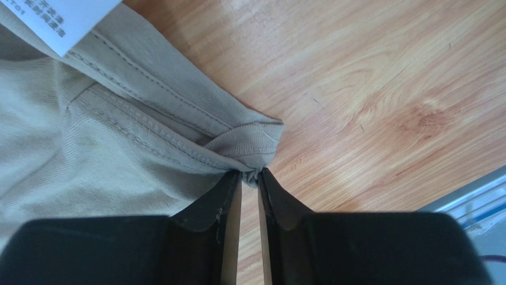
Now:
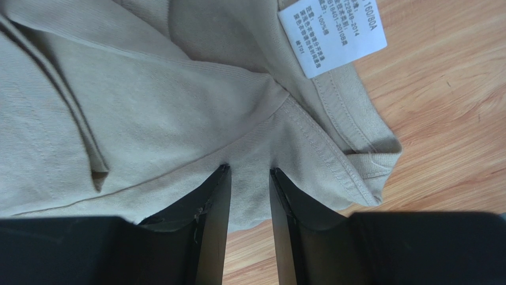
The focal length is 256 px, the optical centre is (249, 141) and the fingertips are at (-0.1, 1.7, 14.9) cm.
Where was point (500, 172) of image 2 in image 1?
[405, 173]
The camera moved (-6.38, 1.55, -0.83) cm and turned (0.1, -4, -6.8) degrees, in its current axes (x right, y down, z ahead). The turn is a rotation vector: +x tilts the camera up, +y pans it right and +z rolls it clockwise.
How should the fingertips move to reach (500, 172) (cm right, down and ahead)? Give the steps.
Match in image 1: (405, 173)
Lens distortion: small
Corrected for the turn = (405, 173) rotated by (-0.1, 4, 6.8) degrees = (425, 195)
Disparity in x = 425 − 500 = -75 px
Pixels from centre = 425 − 249 = 176 px
Depth = (focal length × move right − pixels from centre × move ahead) ÷ disparity = (256 × (-6.38) − 176 × (-0.83)) ÷ (-75) = (-1633.28 − (-146.08)) ÷ (-75) = -1487.2 ÷ (-75) = 19.8 cm
Right of the camera ≈ 19.7 cm
Down from the camera ≈ 2.4 cm
Offset = (right, down, depth) − fingertips = (19.7, 2.4, 19.8) − (-0.1, 1.7, 14.9) = (19.8, 0.7, 4.9) cm
If I closed now, would that point be between the fingertips? no
